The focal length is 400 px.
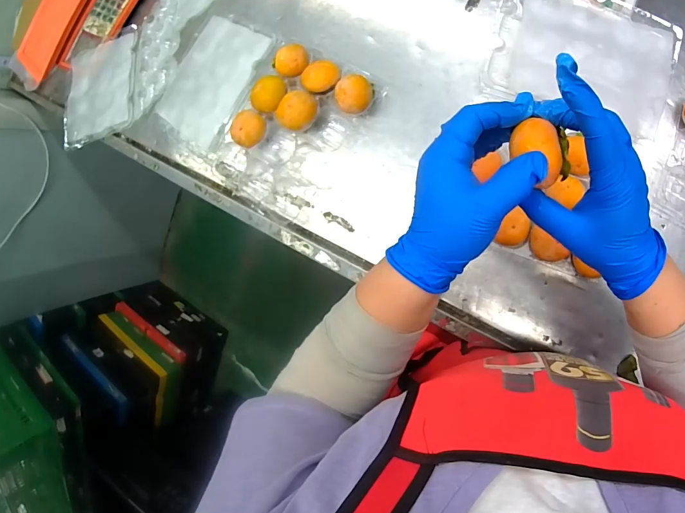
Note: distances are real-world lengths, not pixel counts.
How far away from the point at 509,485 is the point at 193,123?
23.82 inches

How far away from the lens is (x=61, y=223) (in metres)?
1.084

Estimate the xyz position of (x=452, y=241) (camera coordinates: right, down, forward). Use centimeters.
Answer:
(7.2, -1.0, 25.7)

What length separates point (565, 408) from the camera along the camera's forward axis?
20.2 cm

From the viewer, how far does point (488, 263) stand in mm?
457

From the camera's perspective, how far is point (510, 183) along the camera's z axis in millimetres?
231

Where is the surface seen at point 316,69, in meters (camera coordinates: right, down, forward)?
(-0.040, -0.234, 0.459)

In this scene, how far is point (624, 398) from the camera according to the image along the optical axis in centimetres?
20.0

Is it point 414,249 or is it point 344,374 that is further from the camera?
point 344,374

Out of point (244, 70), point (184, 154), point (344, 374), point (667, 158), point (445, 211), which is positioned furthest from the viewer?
point (184, 154)

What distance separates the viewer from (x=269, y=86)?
1.523 feet

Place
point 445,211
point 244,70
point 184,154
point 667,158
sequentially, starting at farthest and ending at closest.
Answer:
point 184,154 → point 244,70 → point 667,158 → point 445,211

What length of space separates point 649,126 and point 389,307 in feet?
1.261

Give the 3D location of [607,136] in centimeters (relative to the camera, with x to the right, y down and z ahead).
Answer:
(15.7, -7.9, 19.6)

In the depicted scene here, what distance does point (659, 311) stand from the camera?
0.218 m

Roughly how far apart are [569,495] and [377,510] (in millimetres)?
109

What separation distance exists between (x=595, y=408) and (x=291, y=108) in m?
0.444

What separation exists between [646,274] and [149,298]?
5.126ft

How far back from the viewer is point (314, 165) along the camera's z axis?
513mm

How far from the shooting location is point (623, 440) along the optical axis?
0.564 feet

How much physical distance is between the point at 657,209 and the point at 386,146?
351 millimetres

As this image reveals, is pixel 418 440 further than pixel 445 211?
No

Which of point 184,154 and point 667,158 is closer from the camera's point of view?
point 667,158
